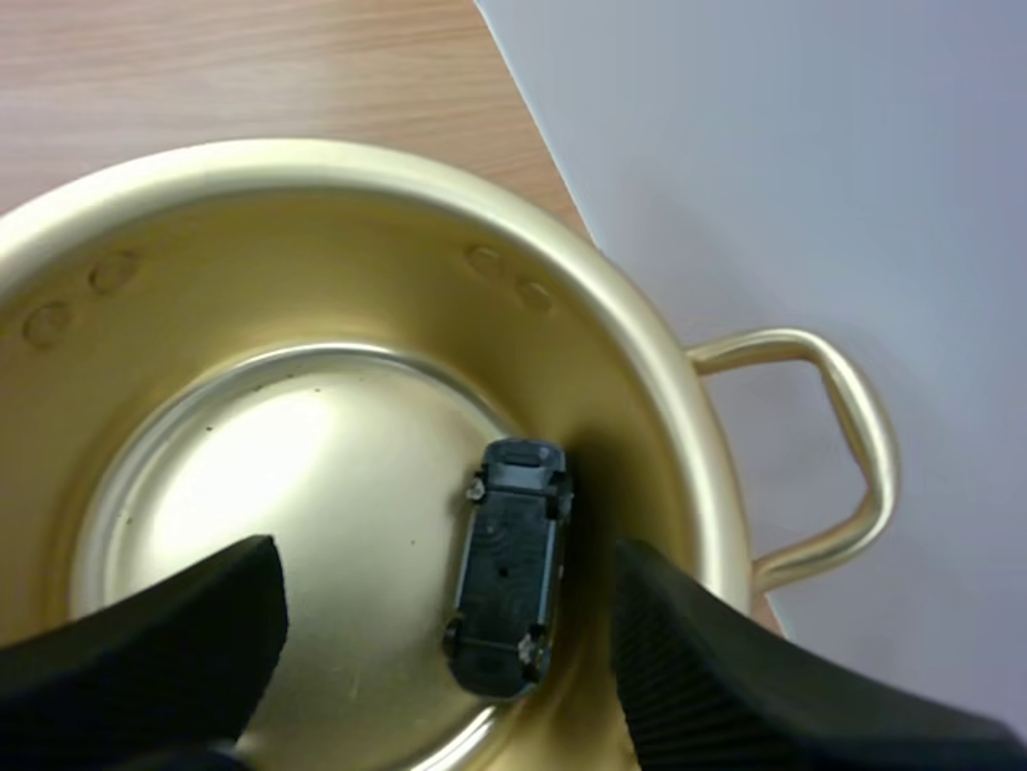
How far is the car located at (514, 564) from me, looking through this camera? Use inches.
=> It's about 6.4 in away.
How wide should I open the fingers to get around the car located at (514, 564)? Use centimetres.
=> I'd estimate 2.6 cm.
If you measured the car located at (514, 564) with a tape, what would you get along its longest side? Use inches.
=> Around 2.6 in, longest side.
